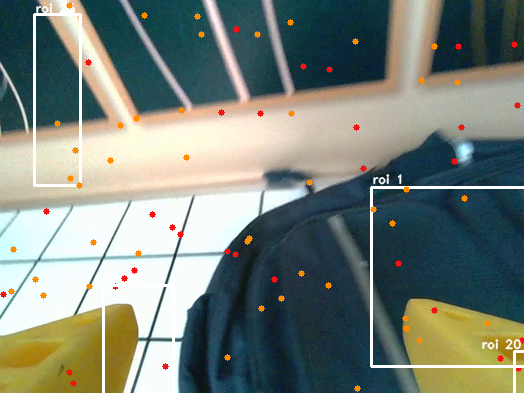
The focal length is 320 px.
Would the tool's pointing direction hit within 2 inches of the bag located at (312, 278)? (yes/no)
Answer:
no
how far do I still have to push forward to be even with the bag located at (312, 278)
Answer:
approximately 5.6 inches
